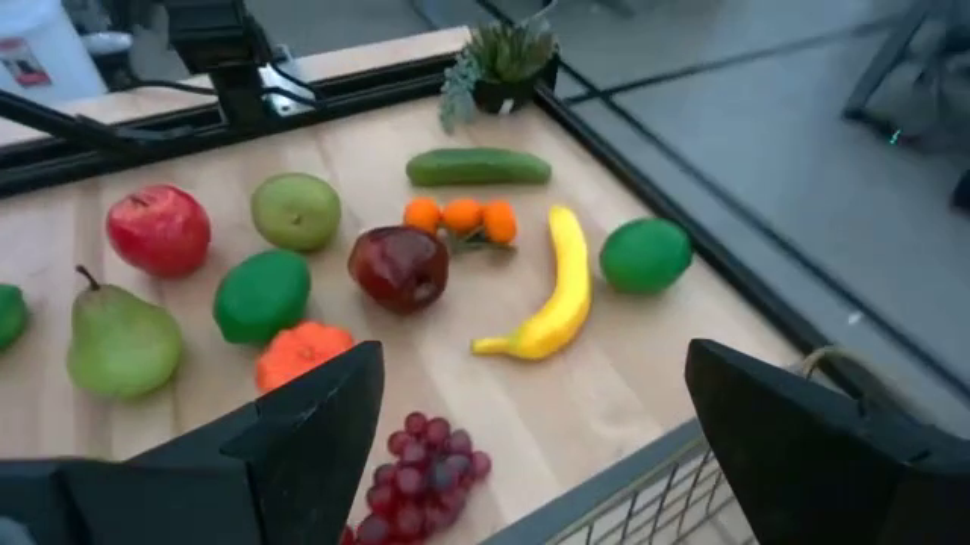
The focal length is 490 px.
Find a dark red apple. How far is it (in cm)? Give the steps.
Pixel: (399, 256)
Edges: (352, 252), (446, 284)
Apparent size = sqrt((446 - 352)**2 + (284 - 252)**2) = 99 px
True size ~ 8.3 cm
Depth = focal length * true size / apparent size = 490 * 8.3 / 99 = 41.1 cm
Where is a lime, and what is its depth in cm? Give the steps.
Pixel: (644, 255)
Edges: (600, 255), (691, 255)
Apparent size = 691 - 600 = 91 px
True size ~ 7.9 cm
Depth = focal length * true size / apparent size = 490 * 7.9 / 91 = 42.5 cm
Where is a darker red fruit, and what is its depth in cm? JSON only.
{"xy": [416, 421], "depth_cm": 34.9}
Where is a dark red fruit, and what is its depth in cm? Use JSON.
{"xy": [375, 523], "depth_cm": 28.9}
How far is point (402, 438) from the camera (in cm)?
33.8
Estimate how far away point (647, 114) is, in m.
2.226
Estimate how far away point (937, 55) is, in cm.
220.7
